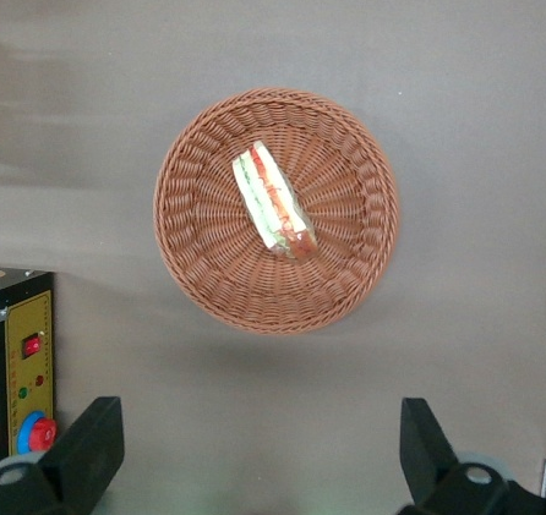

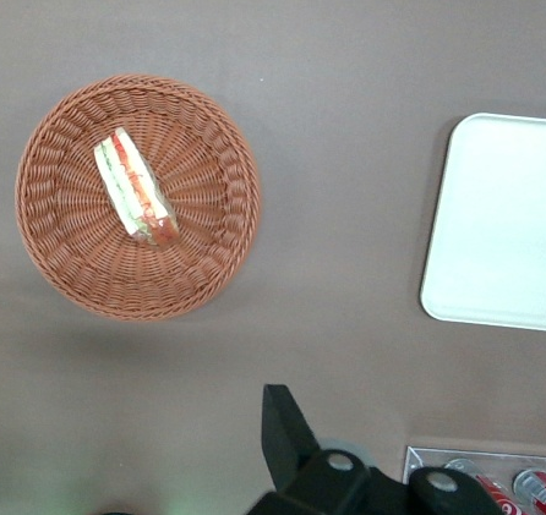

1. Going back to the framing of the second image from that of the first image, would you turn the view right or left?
Right.
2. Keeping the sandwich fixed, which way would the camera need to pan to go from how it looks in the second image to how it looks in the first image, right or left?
Left.
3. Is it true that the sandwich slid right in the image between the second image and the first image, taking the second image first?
Yes.
